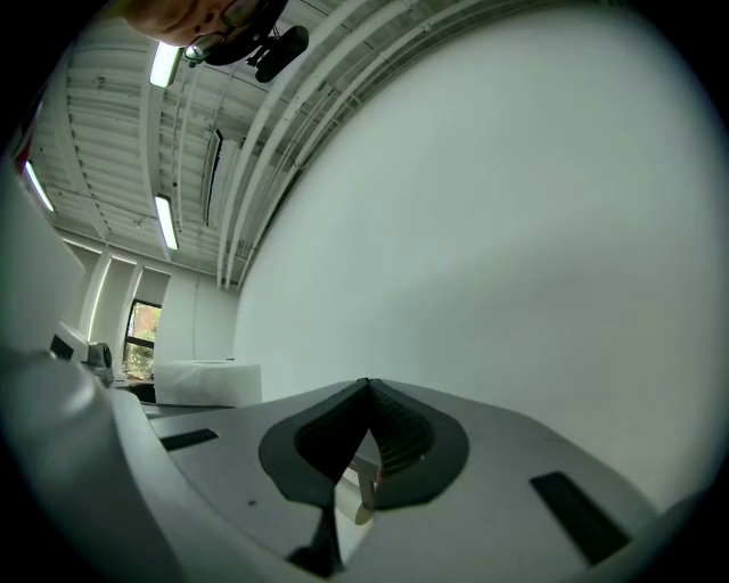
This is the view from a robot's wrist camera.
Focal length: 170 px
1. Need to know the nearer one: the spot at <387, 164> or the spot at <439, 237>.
spot at <439, 237>
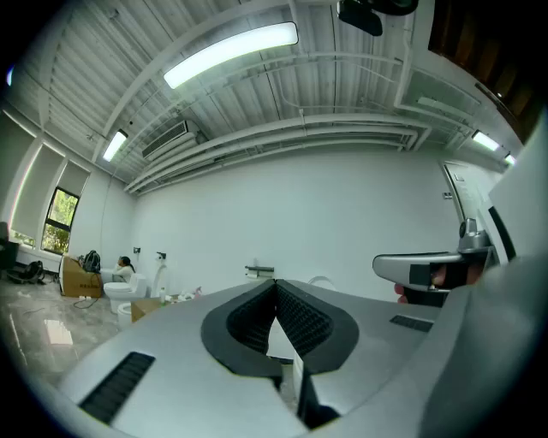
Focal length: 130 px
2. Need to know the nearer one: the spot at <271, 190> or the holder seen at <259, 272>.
holder seen at <259, 272>
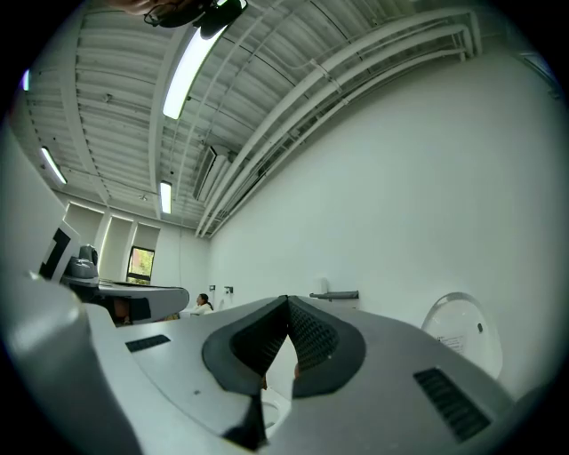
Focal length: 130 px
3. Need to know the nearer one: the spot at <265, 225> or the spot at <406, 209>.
spot at <406, 209>
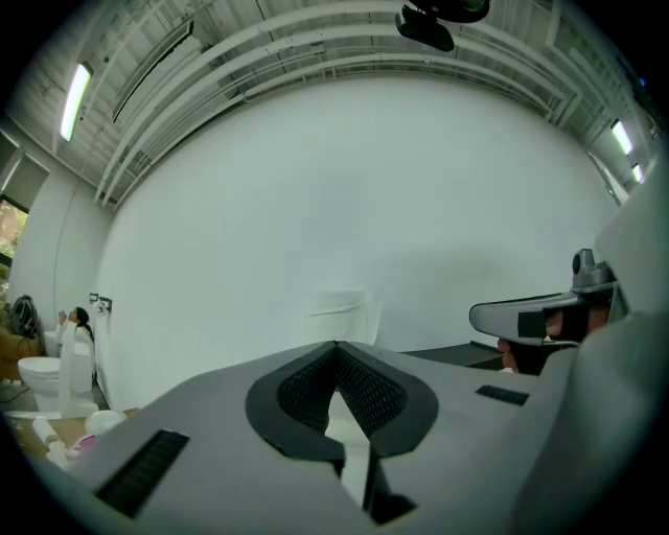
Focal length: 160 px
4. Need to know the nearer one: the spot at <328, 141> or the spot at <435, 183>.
spot at <435, 183>
